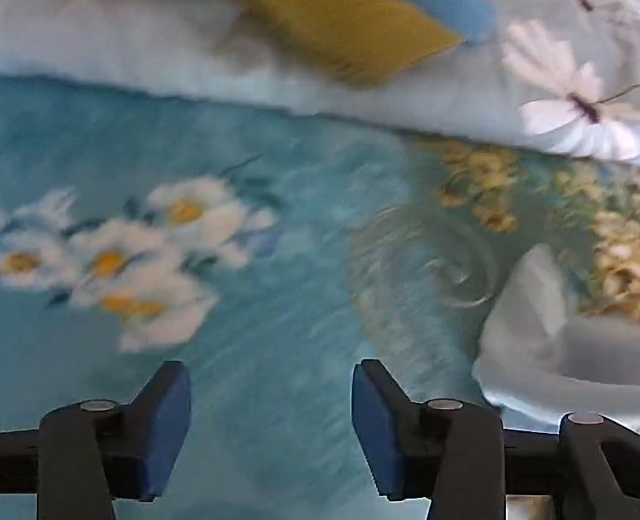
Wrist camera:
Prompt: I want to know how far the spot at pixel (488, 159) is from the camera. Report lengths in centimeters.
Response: 63.8 cm

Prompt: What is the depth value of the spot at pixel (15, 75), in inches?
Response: 18.6 in

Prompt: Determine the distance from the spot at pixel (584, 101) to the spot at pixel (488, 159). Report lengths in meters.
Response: 0.134 m

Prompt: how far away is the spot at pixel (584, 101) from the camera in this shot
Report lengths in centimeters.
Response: 64.0 cm

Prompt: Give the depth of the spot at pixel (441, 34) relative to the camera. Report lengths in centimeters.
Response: 51.9 cm

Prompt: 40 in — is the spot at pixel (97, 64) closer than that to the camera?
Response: yes

